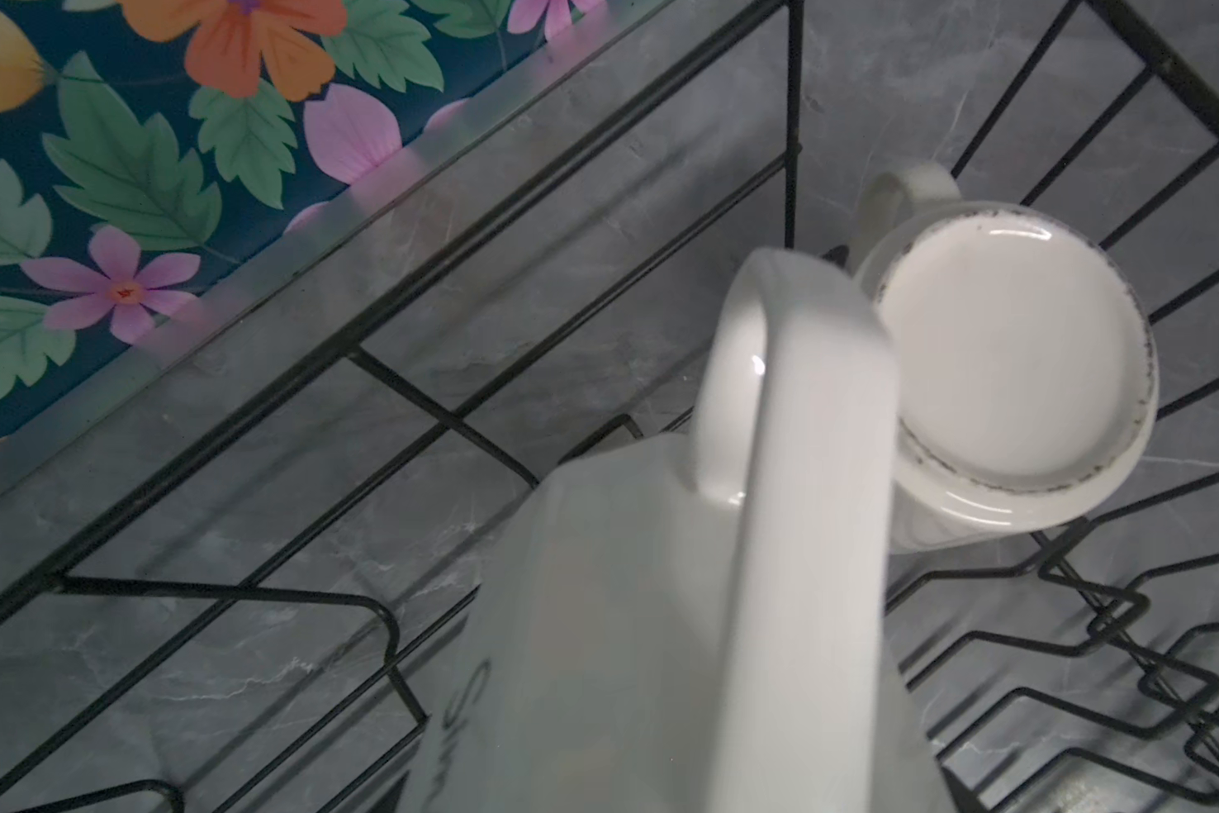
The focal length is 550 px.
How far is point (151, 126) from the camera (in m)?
0.214
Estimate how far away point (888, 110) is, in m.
0.266
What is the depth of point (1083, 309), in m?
0.126
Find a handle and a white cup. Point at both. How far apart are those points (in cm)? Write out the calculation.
Handle: pixel (795, 411), depth ≈ 5.9 cm
White cup: pixel (1005, 304), depth ≈ 12.7 cm
Difference in the image plane ≈ 6.8 cm
Depth difference = 12.7 - 5.9 = 6.8 cm
Distance = √(difference in the image plane² + depth difference²) = √(6.8² + 6.8²) = 9.6 cm
